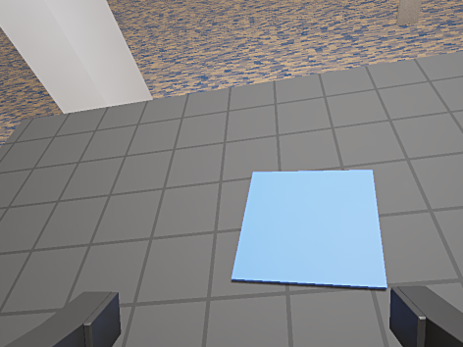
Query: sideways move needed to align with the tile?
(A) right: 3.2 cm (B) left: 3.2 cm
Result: (A)
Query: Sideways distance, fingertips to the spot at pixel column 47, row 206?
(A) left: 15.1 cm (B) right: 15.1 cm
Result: (A)
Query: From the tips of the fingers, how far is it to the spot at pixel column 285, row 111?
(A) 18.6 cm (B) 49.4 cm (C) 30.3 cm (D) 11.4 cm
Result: (A)
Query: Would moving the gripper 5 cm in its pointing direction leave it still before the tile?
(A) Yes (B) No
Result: (A)
